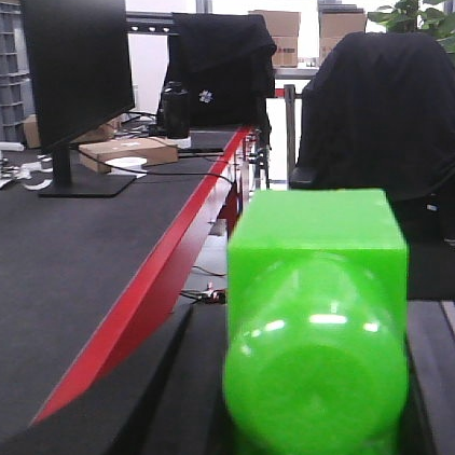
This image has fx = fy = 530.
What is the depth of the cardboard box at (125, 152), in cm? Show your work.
Physical span: about 25.6 cm
Endpoints: (81, 160), (176, 145)
Span in pixels = sqrt((176 - 81)^2 + (160 - 145)^2) = 96 px
Depth = focal length * physical span / span in pixels = 530 * 25.6 / 96 = 141.3 cm
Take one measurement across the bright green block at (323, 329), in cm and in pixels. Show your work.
Physical span: about 2.8 cm
Endpoints: (229, 329), (404, 329)
Span in pixels = 404 - 229 = 175 px
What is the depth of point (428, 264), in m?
1.661
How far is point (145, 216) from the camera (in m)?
1.097
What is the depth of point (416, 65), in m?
1.918
